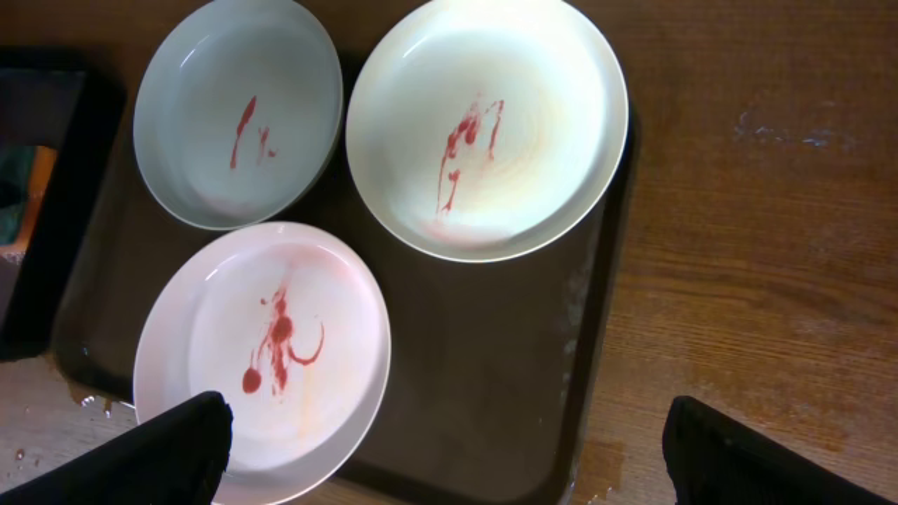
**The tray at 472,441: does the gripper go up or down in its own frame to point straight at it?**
down

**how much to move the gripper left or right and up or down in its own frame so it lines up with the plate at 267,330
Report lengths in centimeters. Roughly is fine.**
left 13 cm and down 11 cm

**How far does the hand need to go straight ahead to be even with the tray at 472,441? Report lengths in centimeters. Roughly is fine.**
approx. 14 cm

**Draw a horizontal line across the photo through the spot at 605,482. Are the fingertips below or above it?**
above

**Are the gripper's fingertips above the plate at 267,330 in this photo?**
no

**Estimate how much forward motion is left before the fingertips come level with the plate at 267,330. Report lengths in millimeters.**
approx. 198 mm

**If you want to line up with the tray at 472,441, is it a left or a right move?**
right

